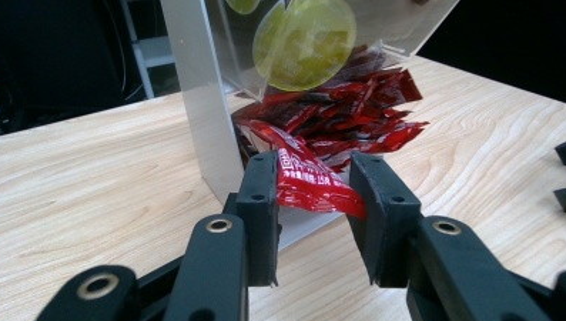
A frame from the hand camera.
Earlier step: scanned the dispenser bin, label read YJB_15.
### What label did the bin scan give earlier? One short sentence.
The bin label read YJB_15.

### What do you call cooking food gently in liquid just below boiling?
Simmering

### From the camera, how far is the box wall at [196, 89]?
about 225 mm

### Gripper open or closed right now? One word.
Open

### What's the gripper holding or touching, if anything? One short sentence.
It has a small red packet between its fingers.

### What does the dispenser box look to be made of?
Clear plastic or acrylic

